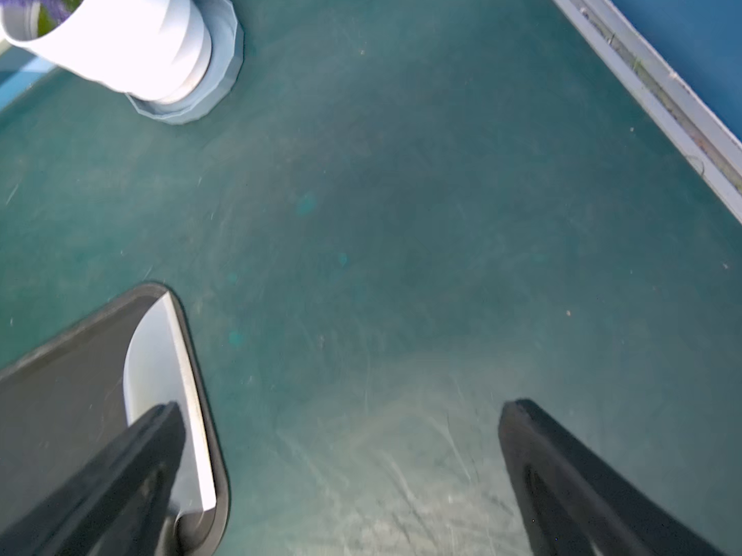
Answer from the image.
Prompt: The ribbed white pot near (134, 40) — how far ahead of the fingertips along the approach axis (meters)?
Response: 0.234 m or so.

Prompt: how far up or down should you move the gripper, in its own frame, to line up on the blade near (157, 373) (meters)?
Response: The TCP, moving up or down in the gripper frame to center on the blade near (157, 373), needs to go 0.134 m down.

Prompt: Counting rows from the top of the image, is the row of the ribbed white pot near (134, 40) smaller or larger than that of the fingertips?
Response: The row number is smaller for the ribbed white pot near (134, 40).

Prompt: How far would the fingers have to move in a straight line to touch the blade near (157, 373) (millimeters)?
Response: 253 mm from the fingertips.

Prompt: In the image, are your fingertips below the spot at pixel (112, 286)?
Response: Yes.

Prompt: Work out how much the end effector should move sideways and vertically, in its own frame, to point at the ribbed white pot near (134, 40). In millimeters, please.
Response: The gripper should go 156 mm to the left and 99 mm up.

